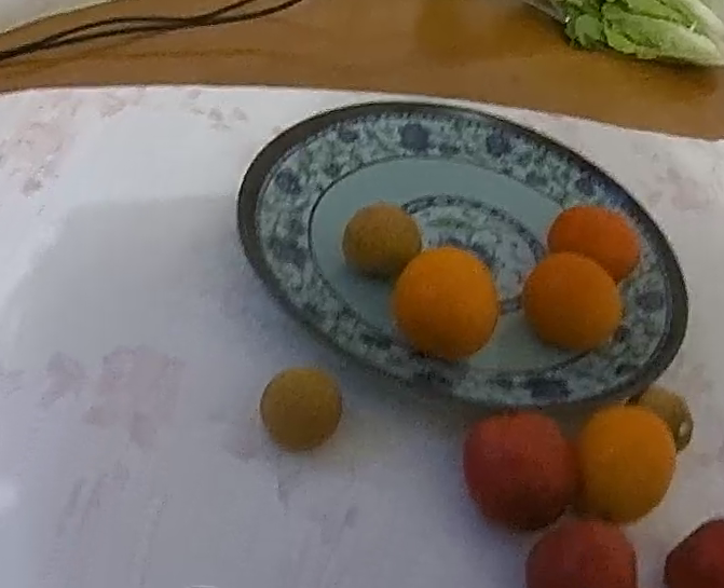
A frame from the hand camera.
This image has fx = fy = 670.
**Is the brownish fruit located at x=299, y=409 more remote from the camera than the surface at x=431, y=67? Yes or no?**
no

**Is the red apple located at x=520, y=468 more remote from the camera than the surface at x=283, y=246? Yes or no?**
no

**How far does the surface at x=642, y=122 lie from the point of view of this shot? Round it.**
41 cm

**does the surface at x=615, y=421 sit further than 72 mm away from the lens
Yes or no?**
yes

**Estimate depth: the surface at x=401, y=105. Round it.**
31 cm

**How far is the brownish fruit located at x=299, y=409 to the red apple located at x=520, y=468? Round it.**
6 cm

